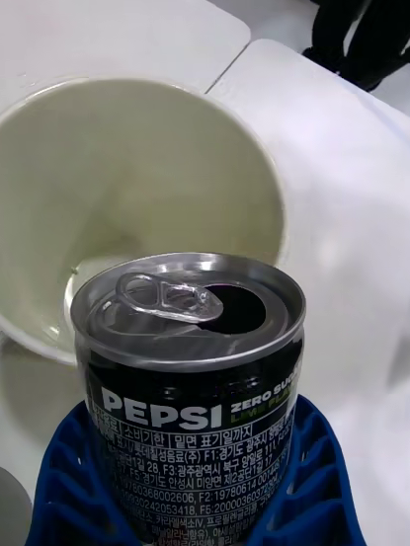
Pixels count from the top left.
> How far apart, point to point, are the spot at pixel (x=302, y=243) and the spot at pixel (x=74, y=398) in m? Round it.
0.33 meters
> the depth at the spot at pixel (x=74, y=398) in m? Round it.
Around 0.41 meters.
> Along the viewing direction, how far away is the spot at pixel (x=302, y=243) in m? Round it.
I'd estimate 0.51 meters.
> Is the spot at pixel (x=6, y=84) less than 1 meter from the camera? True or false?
True.
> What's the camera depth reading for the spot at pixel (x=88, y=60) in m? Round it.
It's 0.57 meters away.
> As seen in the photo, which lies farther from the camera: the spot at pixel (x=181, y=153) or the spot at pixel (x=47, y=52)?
I think the spot at pixel (x=47, y=52).
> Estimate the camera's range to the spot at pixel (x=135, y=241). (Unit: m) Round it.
That's 0.45 meters.
